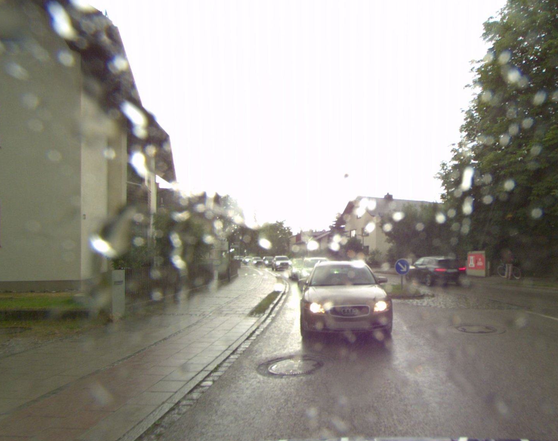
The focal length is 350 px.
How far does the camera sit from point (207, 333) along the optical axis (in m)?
7.90

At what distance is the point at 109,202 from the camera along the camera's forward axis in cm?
1653

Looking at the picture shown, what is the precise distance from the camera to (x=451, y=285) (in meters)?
14.0

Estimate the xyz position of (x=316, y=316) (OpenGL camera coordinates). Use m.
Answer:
(0.70, -1.70, -6.03)

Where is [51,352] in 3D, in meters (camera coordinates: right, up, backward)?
(-3.72, -2.28, -6.57)

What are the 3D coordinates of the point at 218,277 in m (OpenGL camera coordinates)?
(-2.69, -2.83, -17.57)

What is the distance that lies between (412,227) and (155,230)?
1903 cm

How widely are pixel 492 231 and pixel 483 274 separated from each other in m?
4.06

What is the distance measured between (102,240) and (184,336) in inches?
368

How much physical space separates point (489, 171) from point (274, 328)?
12.4 meters

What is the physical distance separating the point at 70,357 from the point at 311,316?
3.94 meters

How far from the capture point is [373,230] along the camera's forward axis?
46.8 metres

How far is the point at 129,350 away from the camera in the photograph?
6.59m

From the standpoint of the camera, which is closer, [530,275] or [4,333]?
[4,333]

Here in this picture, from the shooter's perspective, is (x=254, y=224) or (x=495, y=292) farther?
(x=254, y=224)

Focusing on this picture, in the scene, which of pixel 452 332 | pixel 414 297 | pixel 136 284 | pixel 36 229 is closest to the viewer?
pixel 452 332

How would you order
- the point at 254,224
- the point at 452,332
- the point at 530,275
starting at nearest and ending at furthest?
the point at 452,332
the point at 530,275
the point at 254,224

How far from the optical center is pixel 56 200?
1257cm

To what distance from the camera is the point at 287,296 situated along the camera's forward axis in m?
14.7

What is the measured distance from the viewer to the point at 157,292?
1070 cm

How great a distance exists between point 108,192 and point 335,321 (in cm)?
1365

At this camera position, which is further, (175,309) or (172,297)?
(172,297)

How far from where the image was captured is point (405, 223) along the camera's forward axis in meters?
29.2
